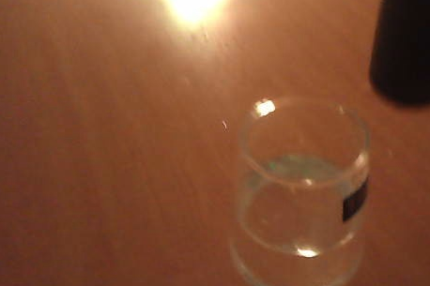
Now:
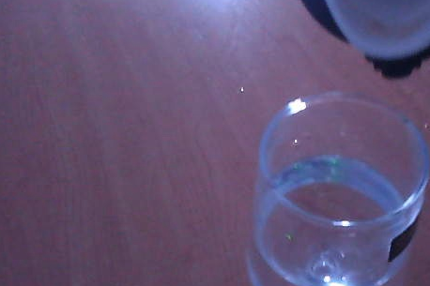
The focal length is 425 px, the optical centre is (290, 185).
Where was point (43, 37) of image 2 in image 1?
[42, 84]
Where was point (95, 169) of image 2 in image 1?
[88, 196]
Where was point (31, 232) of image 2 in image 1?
[26, 253]
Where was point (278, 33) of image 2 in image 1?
[257, 77]
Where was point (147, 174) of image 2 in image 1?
[137, 199]
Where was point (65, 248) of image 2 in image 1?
[58, 266]
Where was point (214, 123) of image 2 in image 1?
[199, 154]
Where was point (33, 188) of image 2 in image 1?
[29, 214]
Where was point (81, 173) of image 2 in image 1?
[74, 199]
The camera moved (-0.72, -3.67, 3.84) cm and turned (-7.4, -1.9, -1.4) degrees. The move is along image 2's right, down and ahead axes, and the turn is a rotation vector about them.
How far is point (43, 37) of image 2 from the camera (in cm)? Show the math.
Match in image 1: (42, 84)
Lens distortion: small
Without the rotation = (42, 84) rotated by (7.4, 1.9, 1.4) degrees = (54, 20)
Shift in y = 20 - 37 = -17 px
Pixels from centre = 20 - 185 = -165 px
Depth = (focal length * move down - pixels from centre * move ahead) / shift = (425 * (-3.67) - (-165) * 3.84) / (-17) = (-1559.75 - (-633.6)) / (-17) = -926.15 / (-17) = 54.5 cm
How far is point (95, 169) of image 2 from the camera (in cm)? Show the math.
Match in image 1: (88, 196)
Lens distortion: small
Without the rotation = (88, 196) rotated by (7.4, 1.9, 1.4) degrees = (104, 136)
Shift in y = 136 - 169 = -33 px
Pixels from centre = 136 - 185 = -49 px
Depth = (focal length * move down - pixels from centre * move ahead) / shift = (425 * (-3.67) - (-49) * 3.84) / (-33) = (-1559.75 - (-188.16)) / (-33) = -1371.59 / (-33) = 41.6 cm
